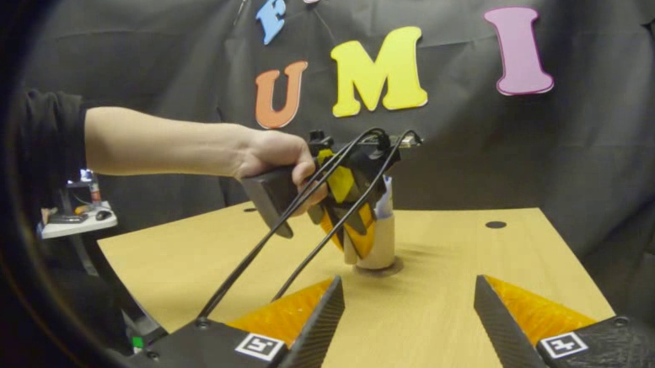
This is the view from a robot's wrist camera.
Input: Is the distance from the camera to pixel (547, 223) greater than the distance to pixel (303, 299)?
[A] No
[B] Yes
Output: [B] Yes
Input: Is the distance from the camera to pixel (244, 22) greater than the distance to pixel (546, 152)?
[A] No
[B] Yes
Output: [B] Yes
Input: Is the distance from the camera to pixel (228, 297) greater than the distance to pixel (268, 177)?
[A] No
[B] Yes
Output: [B] Yes
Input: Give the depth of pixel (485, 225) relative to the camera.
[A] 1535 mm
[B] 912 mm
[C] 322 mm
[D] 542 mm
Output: [D] 542 mm
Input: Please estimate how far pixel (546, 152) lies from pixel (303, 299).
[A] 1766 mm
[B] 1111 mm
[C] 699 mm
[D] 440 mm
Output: [C] 699 mm
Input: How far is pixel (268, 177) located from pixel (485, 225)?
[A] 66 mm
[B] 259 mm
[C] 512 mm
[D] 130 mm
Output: [C] 512 mm
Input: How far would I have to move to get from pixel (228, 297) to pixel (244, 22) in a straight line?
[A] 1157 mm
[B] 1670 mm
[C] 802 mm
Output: [B] 1670 mm
